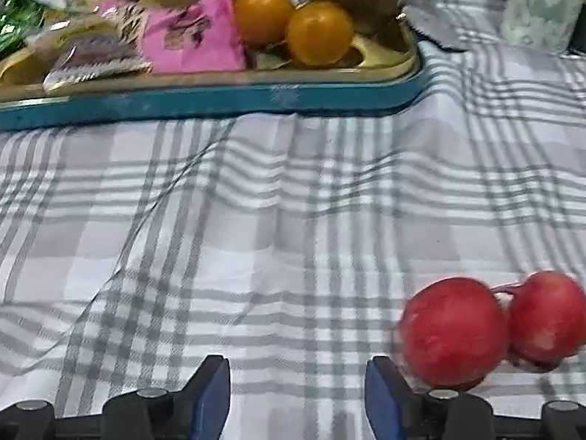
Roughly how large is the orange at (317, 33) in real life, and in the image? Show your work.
Real span ≈ 3.8 cm
Edges: (286, 33), (354, 33)
Span in the image = 354 − 286 = 68 px
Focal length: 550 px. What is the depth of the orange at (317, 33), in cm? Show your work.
Distance from the camera = focal length × real span ÷ span in the image = 550 × 3.8 ÷ 68 = 30.7 cm
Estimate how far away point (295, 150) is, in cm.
29.6
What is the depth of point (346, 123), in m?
0.316
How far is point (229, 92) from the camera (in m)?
0.305
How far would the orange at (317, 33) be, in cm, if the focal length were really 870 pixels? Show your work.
Distance from the camera = focal length × real span ÷ span in the image = 870 × 3.8 ÷ 68 = 48.6 cm
